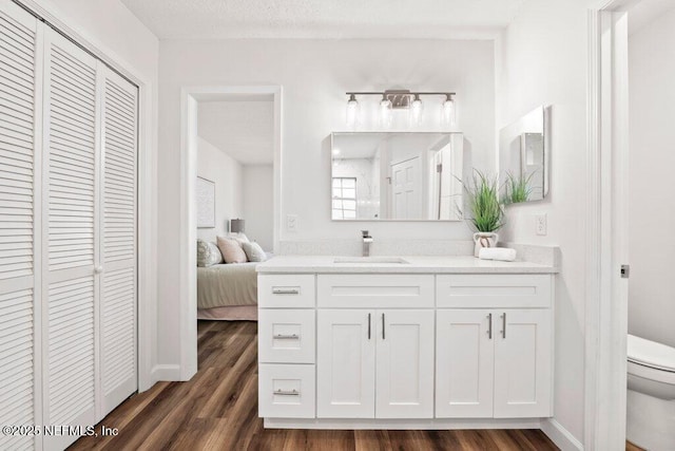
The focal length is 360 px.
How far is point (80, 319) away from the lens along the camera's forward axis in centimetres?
183

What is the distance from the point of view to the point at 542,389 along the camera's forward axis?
1845 mm

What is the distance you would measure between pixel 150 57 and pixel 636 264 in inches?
141

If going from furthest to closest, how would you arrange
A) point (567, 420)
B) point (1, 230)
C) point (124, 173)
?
point (124, 173) → point (567, 420) → point (1, 230)

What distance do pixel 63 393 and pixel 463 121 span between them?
2.78 metres

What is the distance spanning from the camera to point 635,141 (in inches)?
95.9

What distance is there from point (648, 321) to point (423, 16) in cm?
246

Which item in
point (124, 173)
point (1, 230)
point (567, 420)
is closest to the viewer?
point (1, 230)

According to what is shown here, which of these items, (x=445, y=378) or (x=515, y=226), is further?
(x=515, y=226)

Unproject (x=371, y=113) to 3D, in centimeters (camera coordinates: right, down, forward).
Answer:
(24, -79, 253)

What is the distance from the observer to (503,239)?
2414 mm

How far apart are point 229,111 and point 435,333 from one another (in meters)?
3.39

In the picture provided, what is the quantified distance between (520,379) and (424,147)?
153 centimetres

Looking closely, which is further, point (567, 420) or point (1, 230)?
point (567, 420)

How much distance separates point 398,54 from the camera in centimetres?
253

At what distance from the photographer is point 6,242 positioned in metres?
1.41

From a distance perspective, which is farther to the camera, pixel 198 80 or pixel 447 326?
pixel 198 80

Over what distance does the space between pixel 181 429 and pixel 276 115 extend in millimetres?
1980

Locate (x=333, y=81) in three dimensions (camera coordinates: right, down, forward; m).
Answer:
(-0.03, -1.01, 2.52)

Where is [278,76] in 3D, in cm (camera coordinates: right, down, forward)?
(-41, -104, 251)

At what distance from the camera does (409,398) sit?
73.1 inches

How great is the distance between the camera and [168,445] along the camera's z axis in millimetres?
1777

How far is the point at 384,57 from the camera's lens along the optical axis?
8.30 feet
